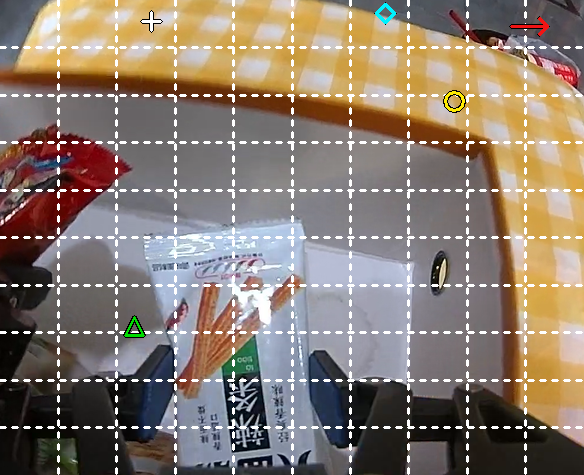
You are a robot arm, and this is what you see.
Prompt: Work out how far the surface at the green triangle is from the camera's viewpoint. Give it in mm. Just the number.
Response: 239

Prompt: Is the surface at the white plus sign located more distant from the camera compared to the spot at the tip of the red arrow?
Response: No.

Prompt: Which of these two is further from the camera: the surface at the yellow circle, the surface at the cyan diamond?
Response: surface at the cyan diamond

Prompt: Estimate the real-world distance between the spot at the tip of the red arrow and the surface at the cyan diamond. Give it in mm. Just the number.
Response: 793

